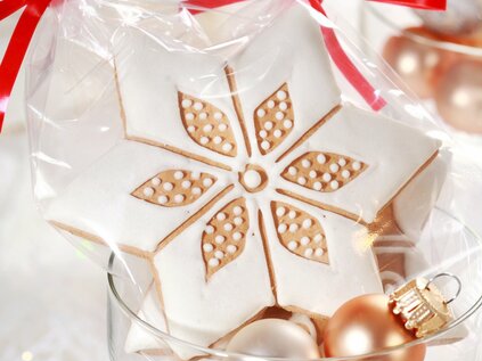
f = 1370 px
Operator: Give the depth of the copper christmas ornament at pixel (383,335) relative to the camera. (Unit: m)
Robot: 0.350 m
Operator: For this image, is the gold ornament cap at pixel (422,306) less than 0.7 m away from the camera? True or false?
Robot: True
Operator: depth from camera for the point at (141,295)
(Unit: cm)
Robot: 38.0 cm
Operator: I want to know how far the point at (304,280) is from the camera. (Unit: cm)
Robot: 37.6 cm
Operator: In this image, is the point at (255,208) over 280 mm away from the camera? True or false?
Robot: True
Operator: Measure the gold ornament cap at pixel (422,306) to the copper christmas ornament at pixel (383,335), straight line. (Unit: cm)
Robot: 1.2 cm
